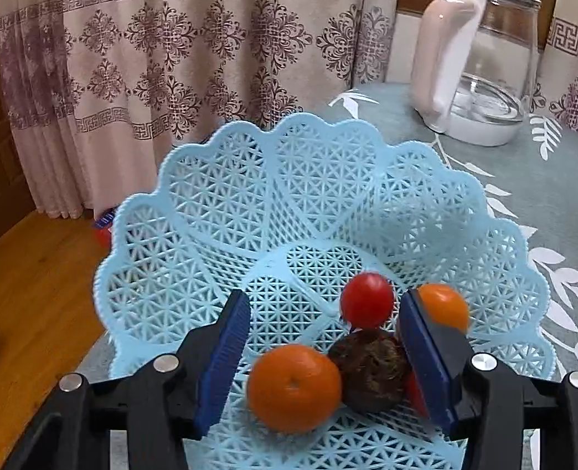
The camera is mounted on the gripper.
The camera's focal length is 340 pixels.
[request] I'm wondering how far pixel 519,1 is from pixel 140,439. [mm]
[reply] 420 mm
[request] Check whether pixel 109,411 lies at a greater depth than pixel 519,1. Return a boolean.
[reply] false
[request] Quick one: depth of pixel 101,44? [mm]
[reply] 801 mm
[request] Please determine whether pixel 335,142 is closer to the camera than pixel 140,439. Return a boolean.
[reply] false
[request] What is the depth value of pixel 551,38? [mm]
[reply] 339 mm
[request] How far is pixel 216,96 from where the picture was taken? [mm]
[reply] 678 mm
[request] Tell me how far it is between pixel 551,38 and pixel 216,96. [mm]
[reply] 651 mm
